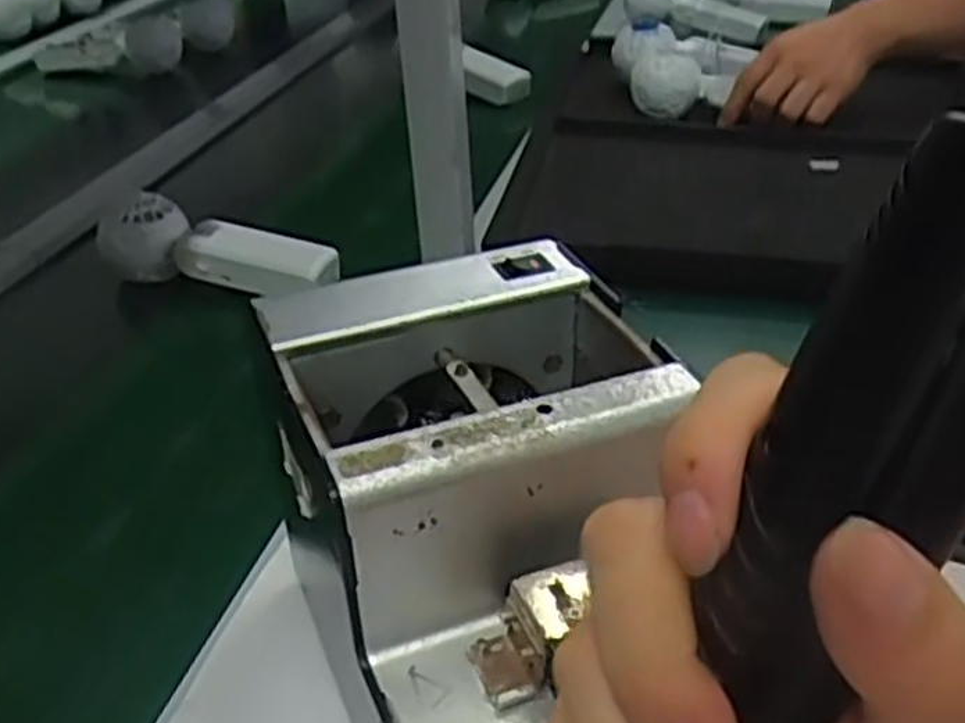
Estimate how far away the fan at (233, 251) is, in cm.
71.0
